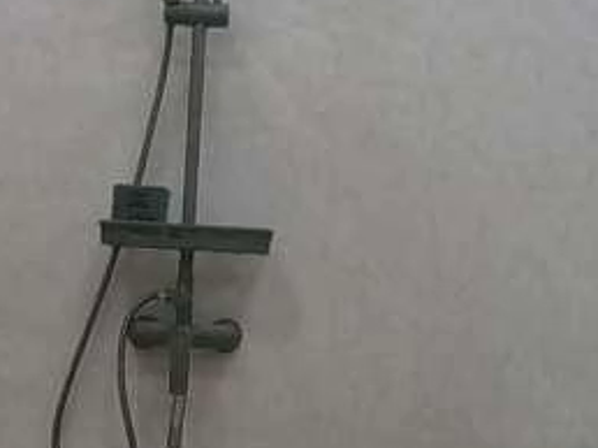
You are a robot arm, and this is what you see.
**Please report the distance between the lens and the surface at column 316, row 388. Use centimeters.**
160.4 centimeters.

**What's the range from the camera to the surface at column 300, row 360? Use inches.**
63.2 inches.

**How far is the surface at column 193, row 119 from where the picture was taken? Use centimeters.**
155.0 centimeters.

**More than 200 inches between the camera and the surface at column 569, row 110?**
No.

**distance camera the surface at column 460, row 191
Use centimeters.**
163.3 centimeters.

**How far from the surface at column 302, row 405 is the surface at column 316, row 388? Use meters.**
0.038 meters.

